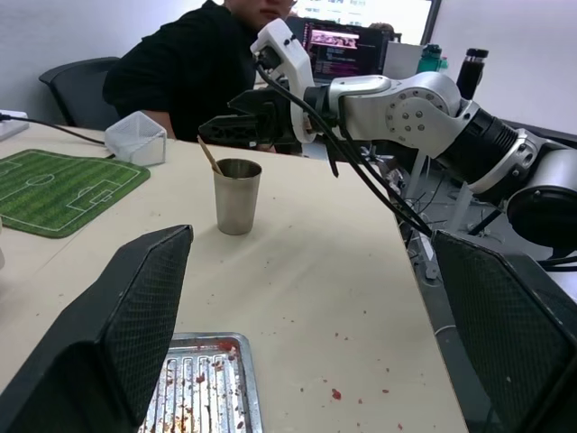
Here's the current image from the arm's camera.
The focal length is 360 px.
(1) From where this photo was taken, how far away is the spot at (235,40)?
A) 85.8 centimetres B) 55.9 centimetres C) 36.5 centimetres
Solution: A
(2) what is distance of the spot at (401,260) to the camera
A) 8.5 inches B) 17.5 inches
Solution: B
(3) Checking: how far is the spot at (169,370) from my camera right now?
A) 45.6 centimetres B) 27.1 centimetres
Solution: B
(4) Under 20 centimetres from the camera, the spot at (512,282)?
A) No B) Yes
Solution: B
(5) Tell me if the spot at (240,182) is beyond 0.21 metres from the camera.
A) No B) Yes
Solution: B
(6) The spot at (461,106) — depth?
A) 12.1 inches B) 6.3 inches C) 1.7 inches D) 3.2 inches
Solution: A
